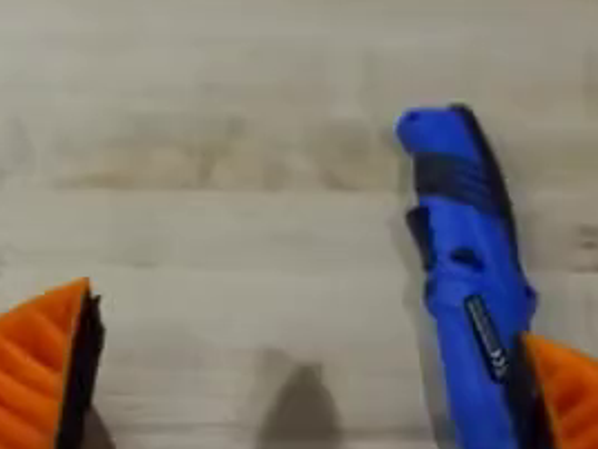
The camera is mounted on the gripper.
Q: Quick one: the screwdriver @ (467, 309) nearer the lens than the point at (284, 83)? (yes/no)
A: yes
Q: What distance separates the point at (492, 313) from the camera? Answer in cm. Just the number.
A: 39.3
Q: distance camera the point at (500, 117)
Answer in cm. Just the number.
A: 46.6
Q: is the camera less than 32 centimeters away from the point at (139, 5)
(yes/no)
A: no
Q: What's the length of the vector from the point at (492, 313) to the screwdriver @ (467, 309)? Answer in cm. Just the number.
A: 1.2
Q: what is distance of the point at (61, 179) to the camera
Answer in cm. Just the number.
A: 47.2
